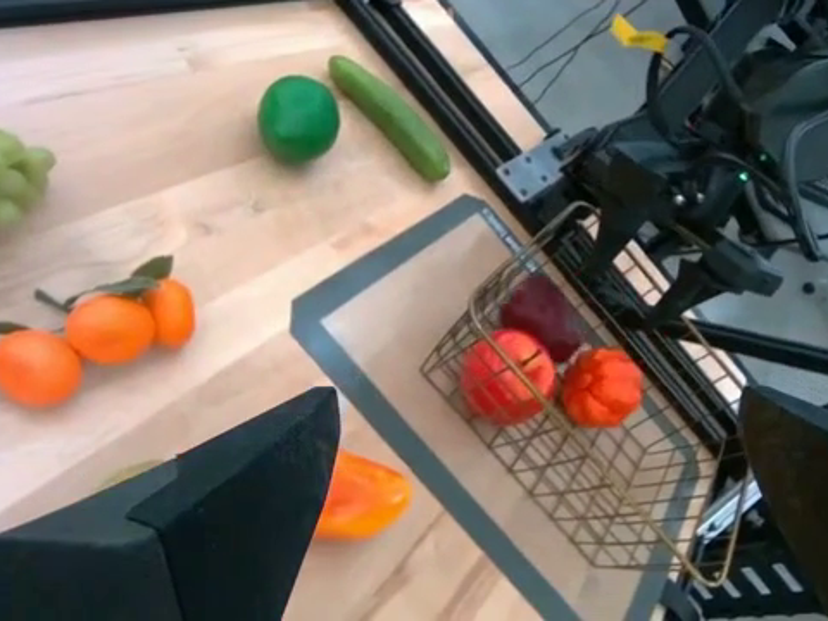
**From the jaws, how far left or right is the lime at pixel (299, 111)? Report lengths in centimetres. Reply in plain English.**
Laterally, the lime at pixel (299, 111) lies away from the gripper tips by 16.7cm to the left.

**How far to go forward till I'm level with the dark red apple at pixel (537, 311)? Report lengths in centimetres. Reply in plain English.**
The remaining forward travel before the fingers are even with the dark red apple at pixel (537, 311) is 39.6cm.

**Looking at this frame, how far are the fingertips from the orange fruit at pixel (35, 364)? Report lengths in centimetres. Reply in plain English.**
The gap between the jaw tips and the orange fruit at pixel (35, 364) is about 31.4cm.

**Estimate how much forward motion is left before the fingertips draw level with the lime at pixel (299, 111). Report lengths in centimetres. Reply in plain English.**
The along-axis distance from the fingertips to the lime at pixel (299, 111) works out to 39.5cm.

